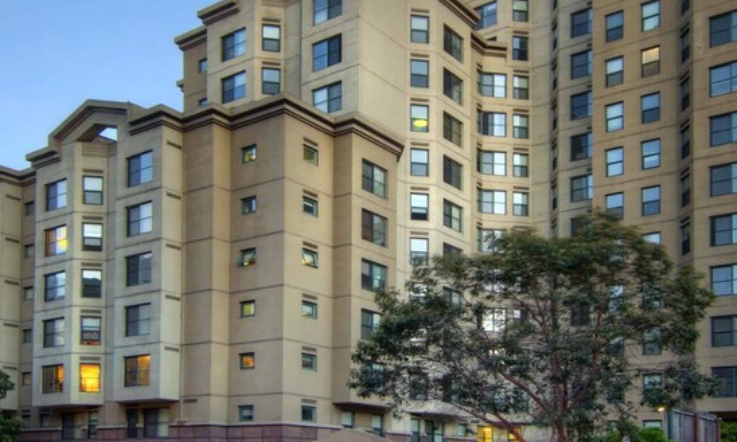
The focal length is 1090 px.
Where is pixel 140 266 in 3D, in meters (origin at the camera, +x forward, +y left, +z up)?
(54.09, 11.28, -2.25)

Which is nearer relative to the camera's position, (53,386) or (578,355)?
(578,355)

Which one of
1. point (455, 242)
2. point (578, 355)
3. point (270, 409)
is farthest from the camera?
point (455, 242)

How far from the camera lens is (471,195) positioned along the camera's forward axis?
66.5 meters

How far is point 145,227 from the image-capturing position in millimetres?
54090

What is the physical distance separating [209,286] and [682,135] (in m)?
26.1

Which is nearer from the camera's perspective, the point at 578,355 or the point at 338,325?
the point at 578,355

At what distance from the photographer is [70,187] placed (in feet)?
186

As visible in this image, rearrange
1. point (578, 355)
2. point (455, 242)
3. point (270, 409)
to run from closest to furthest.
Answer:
point (578, 355), point (270, 409), point (455, 242)

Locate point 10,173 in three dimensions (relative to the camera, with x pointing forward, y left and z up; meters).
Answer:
(62.84, 20.71, 2.72)

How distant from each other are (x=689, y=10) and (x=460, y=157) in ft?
51.4

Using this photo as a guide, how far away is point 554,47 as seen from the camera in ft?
223

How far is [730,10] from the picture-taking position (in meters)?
55.4

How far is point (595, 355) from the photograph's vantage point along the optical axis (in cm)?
3305

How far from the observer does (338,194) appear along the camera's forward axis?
55.6 m

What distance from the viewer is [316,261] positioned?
2112 inches

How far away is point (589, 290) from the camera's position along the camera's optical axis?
33.8 m

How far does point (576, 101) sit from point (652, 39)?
752 cm

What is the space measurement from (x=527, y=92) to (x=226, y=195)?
963 inches

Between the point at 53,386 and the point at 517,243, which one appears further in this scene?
the point at 53,386

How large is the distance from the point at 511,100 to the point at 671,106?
1300 centimetres

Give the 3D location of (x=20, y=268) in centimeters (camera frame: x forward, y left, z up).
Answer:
(6286, 2001, -270)

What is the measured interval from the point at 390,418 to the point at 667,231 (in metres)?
17.5
